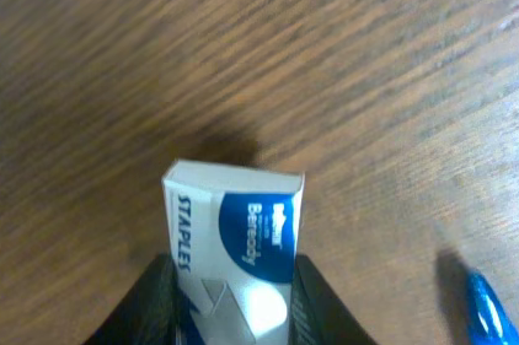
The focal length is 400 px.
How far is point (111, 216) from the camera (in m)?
0.118
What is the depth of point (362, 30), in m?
0.090
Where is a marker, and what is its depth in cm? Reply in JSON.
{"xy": [487, 306], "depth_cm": 9.9}
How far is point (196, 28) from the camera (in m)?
0.096
